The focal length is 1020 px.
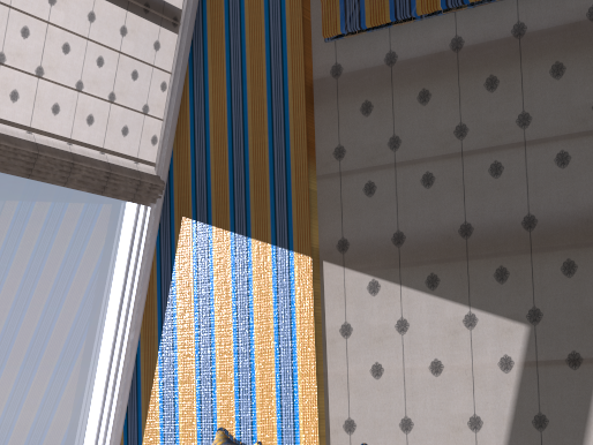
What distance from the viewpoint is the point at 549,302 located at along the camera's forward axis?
14.9 ft

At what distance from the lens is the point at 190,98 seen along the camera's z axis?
5.74 meters

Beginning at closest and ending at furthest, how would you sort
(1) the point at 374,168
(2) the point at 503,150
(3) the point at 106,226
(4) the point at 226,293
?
(2) the point at 503,150 → (1) the point at 374,168 → (4) the point at 226,293 → (3) the point at 106,226

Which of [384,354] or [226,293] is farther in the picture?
[226,293]

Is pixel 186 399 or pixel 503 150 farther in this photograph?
pixel 186 399

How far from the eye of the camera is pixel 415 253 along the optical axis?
493 cm

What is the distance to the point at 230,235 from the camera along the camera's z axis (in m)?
5.48

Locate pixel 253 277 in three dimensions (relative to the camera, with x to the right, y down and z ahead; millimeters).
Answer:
(-226, 288, 5362)

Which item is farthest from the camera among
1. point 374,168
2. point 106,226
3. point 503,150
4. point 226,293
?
point 106,226

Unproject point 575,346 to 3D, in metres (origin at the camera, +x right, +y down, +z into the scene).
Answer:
(1.23, 0.54, 4.45)

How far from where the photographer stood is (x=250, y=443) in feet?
17.2

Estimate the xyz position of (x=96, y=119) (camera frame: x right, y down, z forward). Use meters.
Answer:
(-1.01, -0.52, 5.27)

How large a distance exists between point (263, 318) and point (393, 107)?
126cm

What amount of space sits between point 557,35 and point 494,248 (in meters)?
1.00

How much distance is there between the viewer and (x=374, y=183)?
5.09 m

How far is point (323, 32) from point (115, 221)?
87.9 ft

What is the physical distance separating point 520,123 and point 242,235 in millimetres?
1577

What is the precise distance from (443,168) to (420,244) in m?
0.38

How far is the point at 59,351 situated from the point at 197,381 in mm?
25354

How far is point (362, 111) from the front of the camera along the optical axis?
5187mm

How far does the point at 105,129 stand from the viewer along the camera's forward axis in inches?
210

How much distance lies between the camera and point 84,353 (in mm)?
30314

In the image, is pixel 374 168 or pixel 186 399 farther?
pixel 186 399
